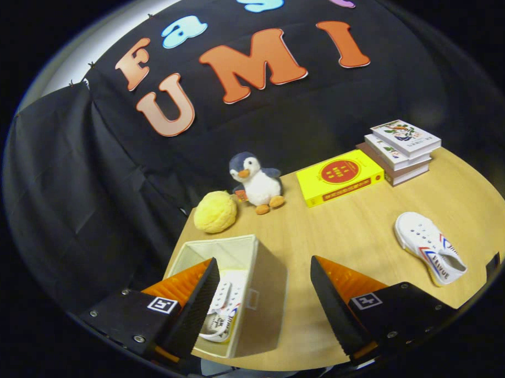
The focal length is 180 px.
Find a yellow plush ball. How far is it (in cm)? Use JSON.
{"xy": [216, 211], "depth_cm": 56.1}
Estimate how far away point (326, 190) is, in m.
0.506
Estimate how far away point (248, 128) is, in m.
0.717
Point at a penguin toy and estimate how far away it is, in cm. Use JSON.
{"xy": [256, 183], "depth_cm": 57.0}
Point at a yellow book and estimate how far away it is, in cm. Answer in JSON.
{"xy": [338, 177], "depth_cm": 53.1}
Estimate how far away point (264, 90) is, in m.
0.611
